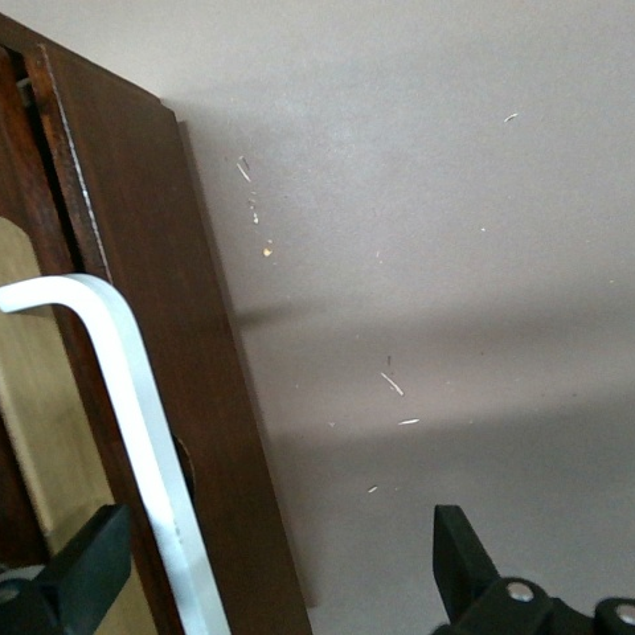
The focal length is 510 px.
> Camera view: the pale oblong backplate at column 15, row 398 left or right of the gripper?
left
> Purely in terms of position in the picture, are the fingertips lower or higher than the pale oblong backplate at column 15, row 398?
lower
